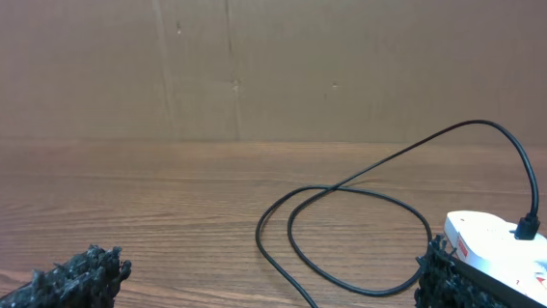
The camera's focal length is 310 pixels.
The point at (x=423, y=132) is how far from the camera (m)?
0.600

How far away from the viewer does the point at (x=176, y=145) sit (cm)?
65.9

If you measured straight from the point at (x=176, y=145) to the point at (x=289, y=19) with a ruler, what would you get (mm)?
339

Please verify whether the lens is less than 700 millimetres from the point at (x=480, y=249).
Yep.

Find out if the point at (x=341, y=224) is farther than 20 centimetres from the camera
Yep.

